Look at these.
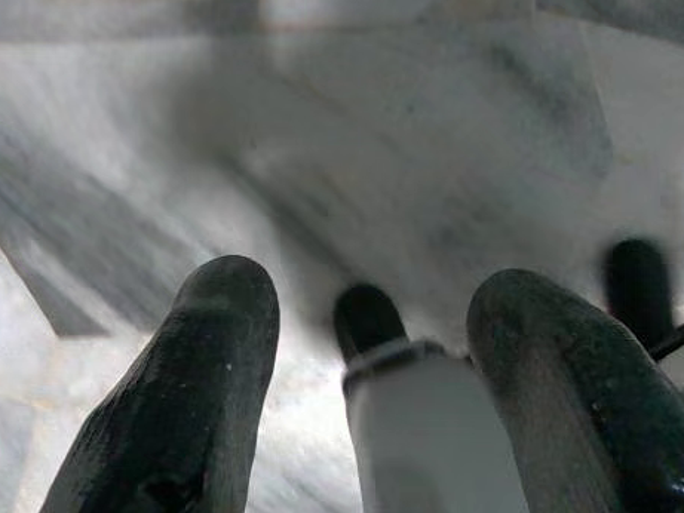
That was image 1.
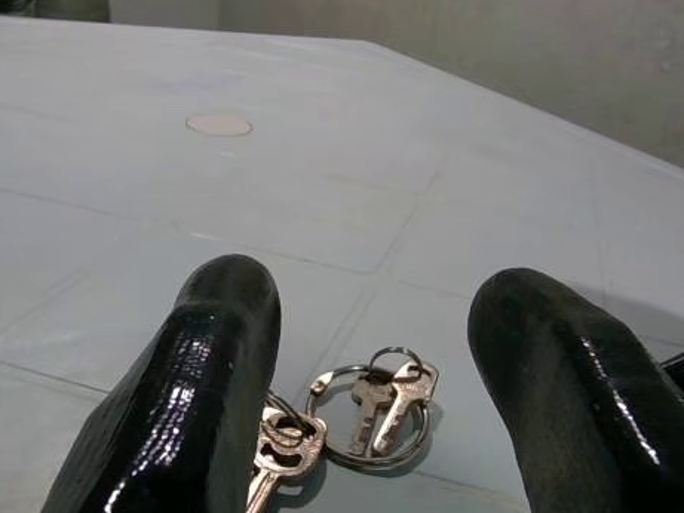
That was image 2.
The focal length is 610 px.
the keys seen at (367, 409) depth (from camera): 201 mm
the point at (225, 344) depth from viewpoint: 71 mm
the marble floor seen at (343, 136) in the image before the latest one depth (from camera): 661 mm
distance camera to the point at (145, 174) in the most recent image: 348 mm
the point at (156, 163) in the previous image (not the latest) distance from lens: 634 mm
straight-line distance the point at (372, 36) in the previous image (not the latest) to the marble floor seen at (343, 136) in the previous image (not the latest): 115 mm
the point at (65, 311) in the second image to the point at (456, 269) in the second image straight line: 180 mm
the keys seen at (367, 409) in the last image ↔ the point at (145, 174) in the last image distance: 216 mm
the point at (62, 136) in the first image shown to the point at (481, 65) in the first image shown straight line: 459 mm
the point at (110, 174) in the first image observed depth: 641 mm
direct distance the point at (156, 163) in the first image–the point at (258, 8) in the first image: 196 mm
